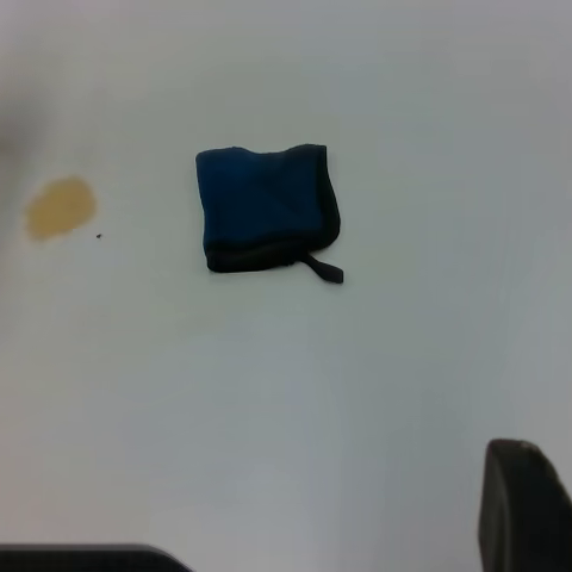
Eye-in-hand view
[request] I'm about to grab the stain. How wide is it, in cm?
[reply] To fit around the stain, the fingers should spread 5.9 cm.
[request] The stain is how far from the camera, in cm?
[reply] The camera depth at the stain is 60.6 cm.
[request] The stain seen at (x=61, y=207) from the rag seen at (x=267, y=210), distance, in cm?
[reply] The actual distance between the stain and the rag is close to 17.5 cm.
